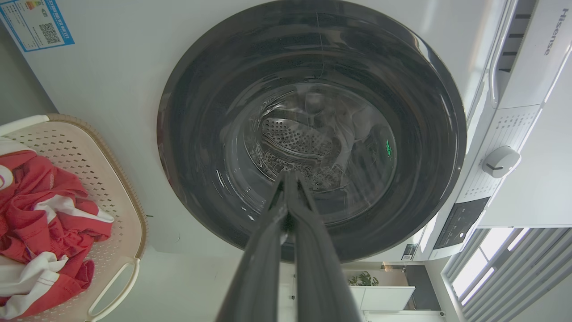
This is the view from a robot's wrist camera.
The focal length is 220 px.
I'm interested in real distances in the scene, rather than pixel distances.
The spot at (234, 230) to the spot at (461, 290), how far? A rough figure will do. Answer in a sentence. I get 298cm.
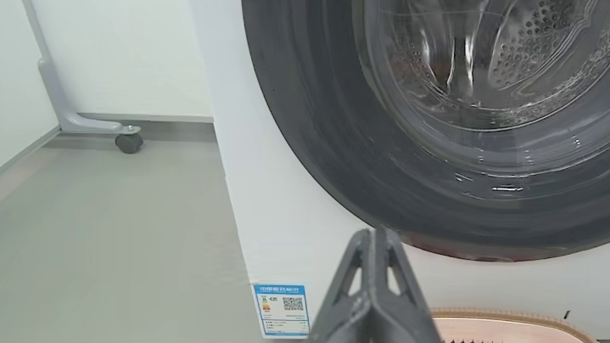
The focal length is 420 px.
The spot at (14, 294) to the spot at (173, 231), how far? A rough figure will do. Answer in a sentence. I get 28cm.
